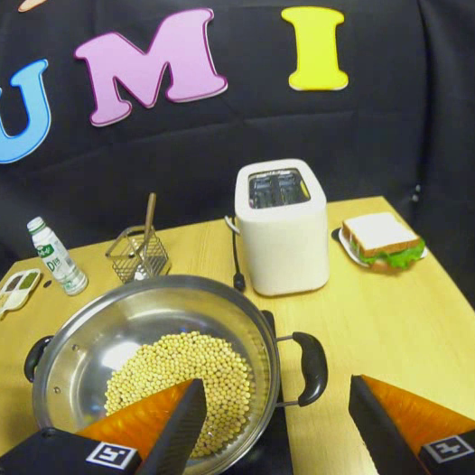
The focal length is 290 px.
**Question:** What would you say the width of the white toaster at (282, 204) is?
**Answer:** It's about 4.5in across.

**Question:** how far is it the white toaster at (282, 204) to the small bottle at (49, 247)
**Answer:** Straight line: 18.9in.

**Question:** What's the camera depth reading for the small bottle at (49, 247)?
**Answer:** 18.1in.

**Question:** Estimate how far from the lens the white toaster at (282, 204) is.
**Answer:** I'd estimate 14.8in.

